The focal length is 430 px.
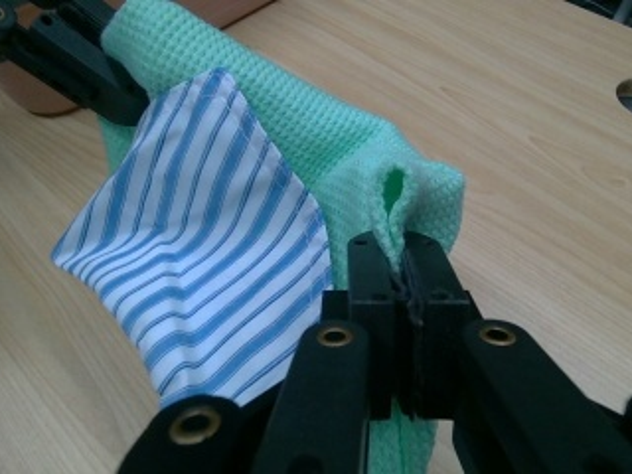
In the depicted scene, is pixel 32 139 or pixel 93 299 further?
pixel 32 139

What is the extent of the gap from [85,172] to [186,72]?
19.8 centimetres

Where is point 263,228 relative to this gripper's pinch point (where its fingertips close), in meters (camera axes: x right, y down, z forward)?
(-0.035, -0.009, 0.024)

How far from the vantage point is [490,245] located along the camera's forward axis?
0.785 feet

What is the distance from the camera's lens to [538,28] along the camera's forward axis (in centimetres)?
35.6

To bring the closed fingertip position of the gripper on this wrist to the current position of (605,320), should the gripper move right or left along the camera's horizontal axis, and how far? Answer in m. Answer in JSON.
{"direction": "right", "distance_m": 0.132}

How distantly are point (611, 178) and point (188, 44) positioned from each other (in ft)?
0.87

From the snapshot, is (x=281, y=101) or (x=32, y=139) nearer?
(x=281, y=101)

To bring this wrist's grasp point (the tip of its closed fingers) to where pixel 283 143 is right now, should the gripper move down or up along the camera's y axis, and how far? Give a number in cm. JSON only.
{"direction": "up", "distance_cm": 3.5}

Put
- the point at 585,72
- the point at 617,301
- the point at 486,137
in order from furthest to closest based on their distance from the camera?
the point at 585,72
the point at 486,137
the point at 617,301

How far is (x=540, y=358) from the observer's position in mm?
61

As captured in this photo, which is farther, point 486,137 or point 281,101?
point 486,137

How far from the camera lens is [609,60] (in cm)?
32.9

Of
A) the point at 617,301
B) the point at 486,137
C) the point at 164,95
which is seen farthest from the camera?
the point at 486,137

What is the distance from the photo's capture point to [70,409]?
0.20 meters

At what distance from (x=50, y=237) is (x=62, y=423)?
107 millimetres

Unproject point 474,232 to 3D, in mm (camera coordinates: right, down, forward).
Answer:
(94, -3, 245)

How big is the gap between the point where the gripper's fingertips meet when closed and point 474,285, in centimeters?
13.5

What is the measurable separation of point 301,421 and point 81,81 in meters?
0.14

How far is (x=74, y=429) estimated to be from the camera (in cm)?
19.9

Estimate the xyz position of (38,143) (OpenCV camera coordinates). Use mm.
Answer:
(-183, -62, 300)

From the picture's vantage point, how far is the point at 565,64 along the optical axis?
1.075 feet

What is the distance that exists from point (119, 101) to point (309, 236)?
80mm

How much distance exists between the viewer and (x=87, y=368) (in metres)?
0.21

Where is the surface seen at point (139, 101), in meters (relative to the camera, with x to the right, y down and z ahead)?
(-0.059, -0.045, 0.149)

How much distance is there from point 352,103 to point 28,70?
0.681 feet

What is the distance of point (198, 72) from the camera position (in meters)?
0.12
